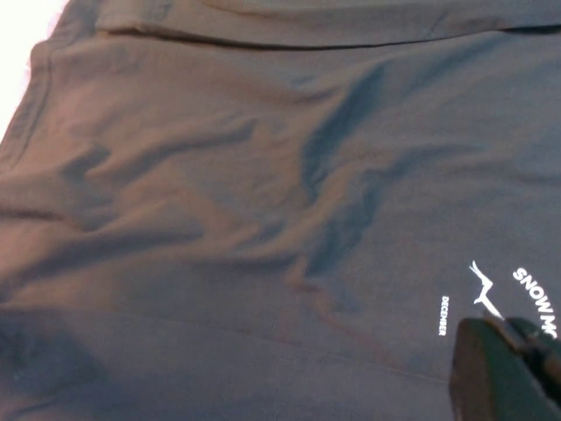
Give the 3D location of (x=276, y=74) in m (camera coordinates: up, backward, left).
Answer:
(0.128, -0.502, 0.004)

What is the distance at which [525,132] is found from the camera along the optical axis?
430 mm

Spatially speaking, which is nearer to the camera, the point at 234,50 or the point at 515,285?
the point at 515,285

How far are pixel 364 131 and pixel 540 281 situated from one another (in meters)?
0.18

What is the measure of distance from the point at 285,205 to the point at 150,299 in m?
0.13

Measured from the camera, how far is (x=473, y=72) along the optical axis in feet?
1.54

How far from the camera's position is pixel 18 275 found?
441 mm

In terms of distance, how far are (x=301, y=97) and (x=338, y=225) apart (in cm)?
13.5

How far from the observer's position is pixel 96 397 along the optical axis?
37.8 cm

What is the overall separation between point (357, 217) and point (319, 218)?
0.03 m

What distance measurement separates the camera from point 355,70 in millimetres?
484

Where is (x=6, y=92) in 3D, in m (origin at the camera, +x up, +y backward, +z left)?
(0.121, -0.556, 0.279)

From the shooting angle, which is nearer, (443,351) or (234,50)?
(443,351)

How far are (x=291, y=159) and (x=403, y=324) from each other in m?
0.17

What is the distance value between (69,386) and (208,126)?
0.24m

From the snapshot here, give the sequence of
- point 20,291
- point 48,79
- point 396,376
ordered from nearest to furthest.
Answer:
point 396,376 < point 20,291 < point 48,79

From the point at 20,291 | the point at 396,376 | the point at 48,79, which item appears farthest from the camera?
the point at 48,79

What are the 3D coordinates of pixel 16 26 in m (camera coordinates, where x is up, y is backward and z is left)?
(0.205, -0.609, 0.294)

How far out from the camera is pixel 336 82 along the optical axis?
1.579ft

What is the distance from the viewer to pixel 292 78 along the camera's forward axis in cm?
49.8

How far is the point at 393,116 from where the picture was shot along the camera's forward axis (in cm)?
46.1

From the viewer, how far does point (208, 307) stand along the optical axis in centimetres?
39.8

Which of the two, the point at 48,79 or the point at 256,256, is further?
the point at 48,79
